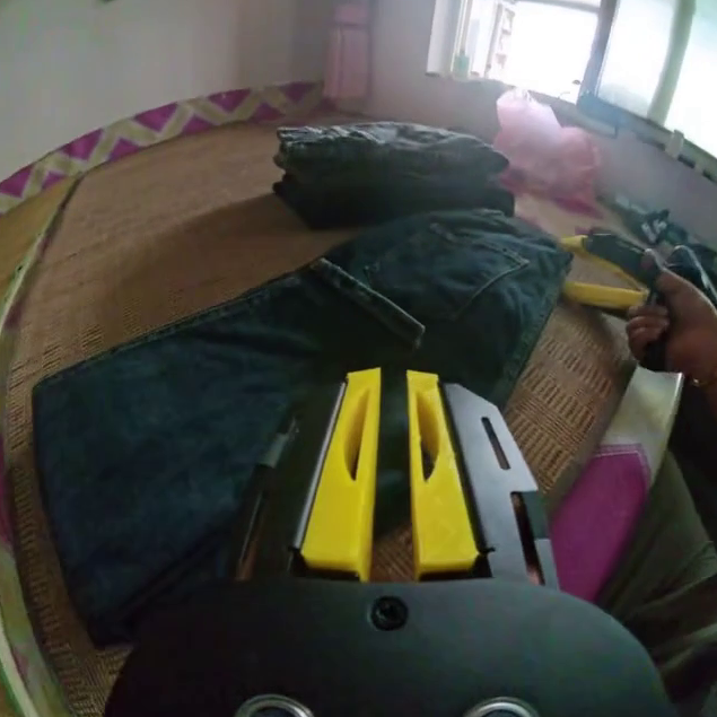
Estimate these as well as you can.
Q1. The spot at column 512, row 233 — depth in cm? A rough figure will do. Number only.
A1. 44

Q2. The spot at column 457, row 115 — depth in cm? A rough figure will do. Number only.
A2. 116

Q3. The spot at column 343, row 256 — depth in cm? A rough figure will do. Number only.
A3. 42

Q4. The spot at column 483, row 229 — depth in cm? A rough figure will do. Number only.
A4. 45

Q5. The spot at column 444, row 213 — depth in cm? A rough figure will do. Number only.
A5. 48

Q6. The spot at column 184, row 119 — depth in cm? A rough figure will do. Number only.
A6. 126

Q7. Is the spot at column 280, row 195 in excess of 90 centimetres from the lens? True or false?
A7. false

